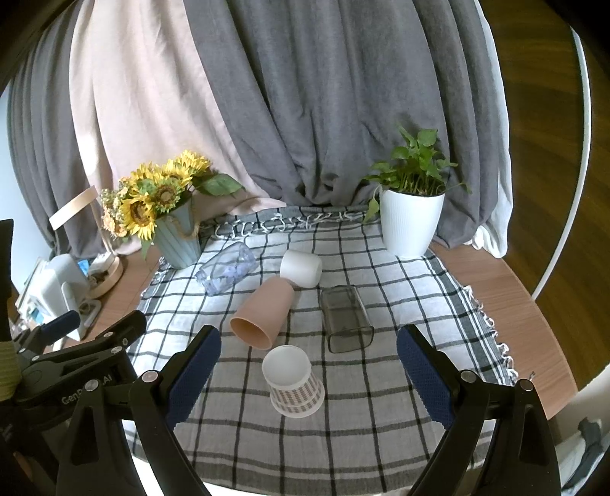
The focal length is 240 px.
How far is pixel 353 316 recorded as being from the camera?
38.4cm

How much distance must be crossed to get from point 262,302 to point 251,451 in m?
0.220

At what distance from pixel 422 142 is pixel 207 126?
515mm

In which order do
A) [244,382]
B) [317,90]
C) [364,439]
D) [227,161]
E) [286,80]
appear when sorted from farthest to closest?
[227,161], [317,90], [286,80], [244,382], [364,439]

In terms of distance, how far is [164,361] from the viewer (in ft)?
1.093

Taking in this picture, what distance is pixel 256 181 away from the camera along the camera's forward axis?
0.654 m

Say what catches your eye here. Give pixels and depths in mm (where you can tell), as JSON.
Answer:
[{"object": "clear bottle-like cup", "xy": [224, 273]}, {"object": "white plant pot", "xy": [412, 221], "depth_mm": 423}, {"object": "white checked paper cup", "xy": [293, 382], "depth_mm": 213}, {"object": "pink cup", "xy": [262, 313], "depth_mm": 330}, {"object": "checked cloth", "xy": [381, 412], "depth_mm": 248}, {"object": "smoky square cup", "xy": [345, 319], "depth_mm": 383}]

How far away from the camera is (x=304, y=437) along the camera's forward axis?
23.5cm

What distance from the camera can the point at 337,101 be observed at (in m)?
0.402

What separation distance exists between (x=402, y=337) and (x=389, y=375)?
23.5 centimetres

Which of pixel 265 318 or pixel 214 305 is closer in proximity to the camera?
pixel 265 318

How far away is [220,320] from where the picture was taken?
0.404 meters

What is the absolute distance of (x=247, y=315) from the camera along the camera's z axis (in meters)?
0.320

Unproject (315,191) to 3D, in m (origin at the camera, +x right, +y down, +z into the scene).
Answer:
(0.020, -0.187, 0.612)

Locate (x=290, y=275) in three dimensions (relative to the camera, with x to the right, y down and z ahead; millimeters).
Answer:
(-31, 26, 421)

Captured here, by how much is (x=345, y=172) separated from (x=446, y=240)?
29.8 cm

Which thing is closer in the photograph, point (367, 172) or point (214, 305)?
point (214, 305)

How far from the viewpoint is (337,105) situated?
408 millimetres
